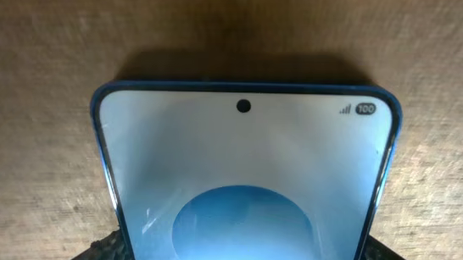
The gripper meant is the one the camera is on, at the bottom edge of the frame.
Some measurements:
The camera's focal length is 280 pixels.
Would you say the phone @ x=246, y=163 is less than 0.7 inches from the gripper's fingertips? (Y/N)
N
